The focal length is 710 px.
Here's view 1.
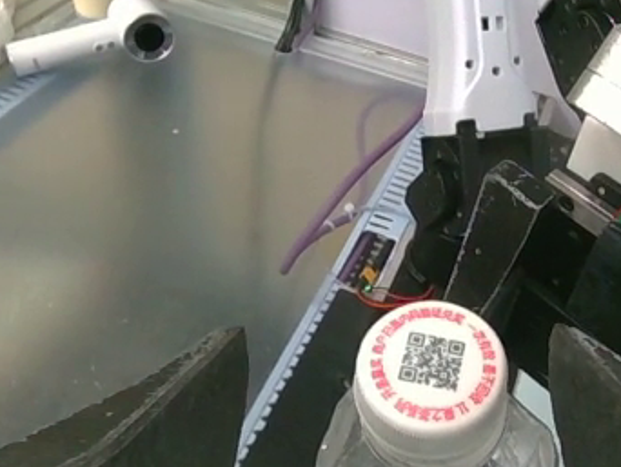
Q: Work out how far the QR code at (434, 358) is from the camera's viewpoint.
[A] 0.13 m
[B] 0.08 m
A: A
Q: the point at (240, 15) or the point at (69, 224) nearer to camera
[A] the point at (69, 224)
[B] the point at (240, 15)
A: A
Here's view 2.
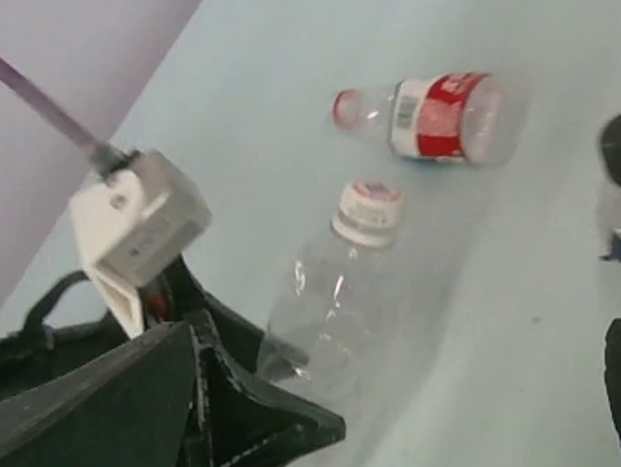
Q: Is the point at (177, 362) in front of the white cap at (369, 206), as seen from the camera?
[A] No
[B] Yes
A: B
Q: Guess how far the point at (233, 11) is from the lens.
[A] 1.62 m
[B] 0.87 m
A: B
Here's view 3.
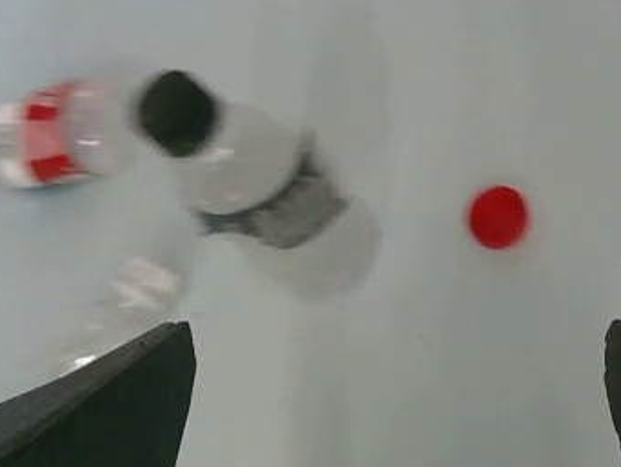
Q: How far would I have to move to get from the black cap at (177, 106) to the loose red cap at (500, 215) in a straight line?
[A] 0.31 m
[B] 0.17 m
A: B
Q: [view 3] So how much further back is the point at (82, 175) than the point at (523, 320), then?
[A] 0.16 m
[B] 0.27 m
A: A
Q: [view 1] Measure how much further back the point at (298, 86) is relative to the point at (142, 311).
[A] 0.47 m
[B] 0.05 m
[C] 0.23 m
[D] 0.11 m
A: C
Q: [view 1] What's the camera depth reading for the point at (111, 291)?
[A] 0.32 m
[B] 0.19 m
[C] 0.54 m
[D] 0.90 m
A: C
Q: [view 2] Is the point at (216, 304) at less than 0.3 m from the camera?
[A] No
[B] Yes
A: A
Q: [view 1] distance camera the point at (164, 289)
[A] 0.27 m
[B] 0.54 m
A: B
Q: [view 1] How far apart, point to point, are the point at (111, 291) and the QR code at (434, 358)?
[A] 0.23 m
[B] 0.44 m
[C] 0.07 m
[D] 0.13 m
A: B
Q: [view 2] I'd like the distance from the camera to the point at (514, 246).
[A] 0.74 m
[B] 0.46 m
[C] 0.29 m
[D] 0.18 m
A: B
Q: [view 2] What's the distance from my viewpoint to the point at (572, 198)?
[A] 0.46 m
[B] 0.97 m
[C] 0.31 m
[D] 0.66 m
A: A
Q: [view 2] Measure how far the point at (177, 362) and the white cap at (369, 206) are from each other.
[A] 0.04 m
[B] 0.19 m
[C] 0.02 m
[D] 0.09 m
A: B
